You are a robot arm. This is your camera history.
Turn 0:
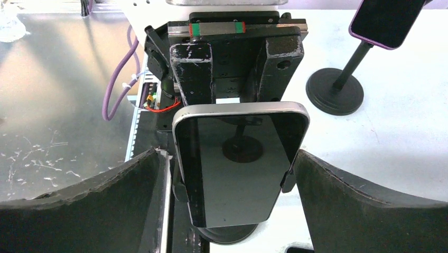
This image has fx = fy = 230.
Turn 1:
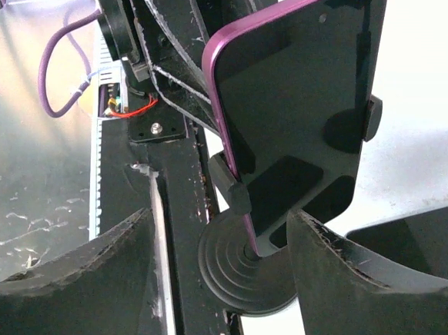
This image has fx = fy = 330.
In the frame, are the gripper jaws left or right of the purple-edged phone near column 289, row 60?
left
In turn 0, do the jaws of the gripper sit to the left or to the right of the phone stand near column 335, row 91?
left
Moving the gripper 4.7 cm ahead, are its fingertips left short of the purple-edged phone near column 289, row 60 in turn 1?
no
